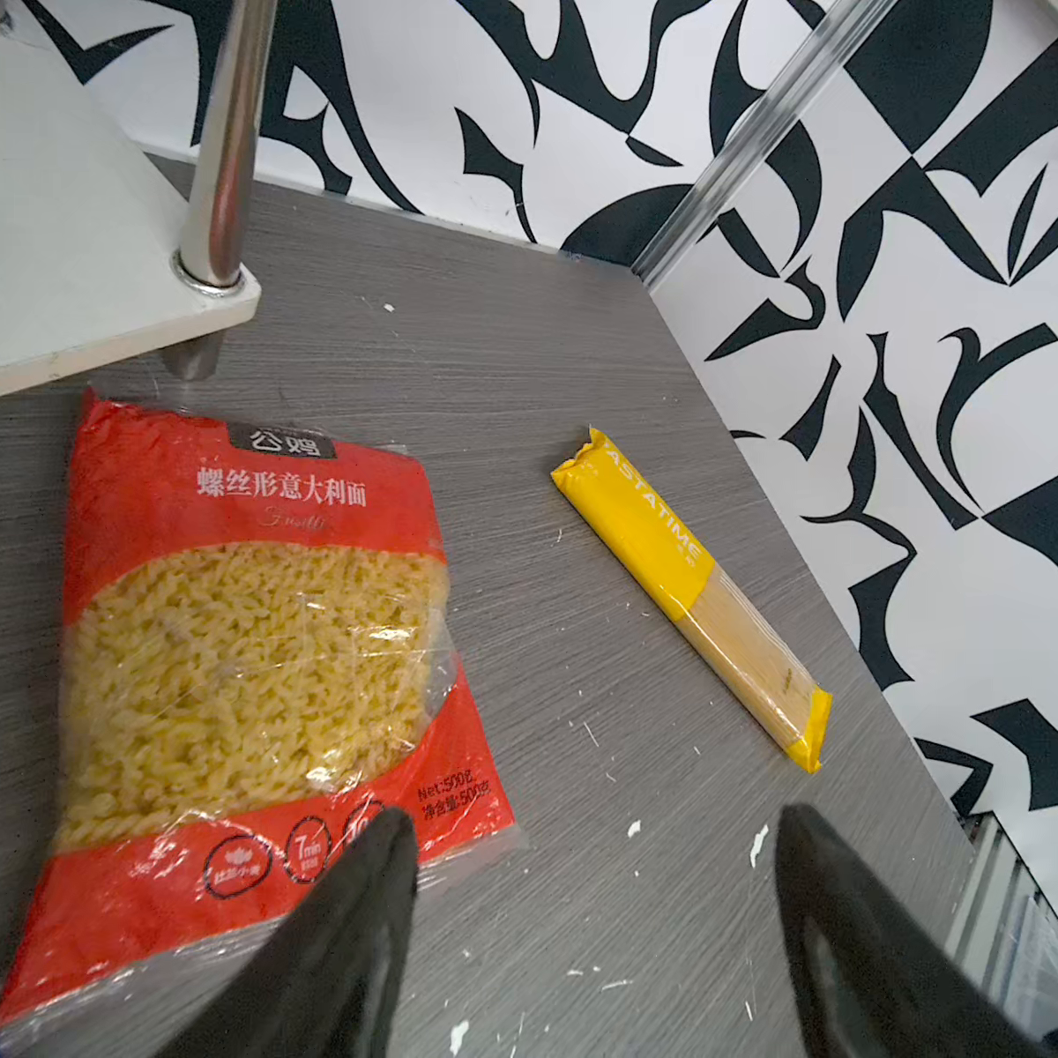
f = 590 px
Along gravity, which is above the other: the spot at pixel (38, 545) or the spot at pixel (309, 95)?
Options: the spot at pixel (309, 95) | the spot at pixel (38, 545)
the spot at pixel (309, 95)
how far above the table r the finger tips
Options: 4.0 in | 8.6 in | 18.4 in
8.6 in
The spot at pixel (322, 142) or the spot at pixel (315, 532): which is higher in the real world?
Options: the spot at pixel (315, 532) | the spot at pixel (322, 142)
the spot at pixel (315, 532)
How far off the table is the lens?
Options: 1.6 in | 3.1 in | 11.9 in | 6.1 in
11.9 in
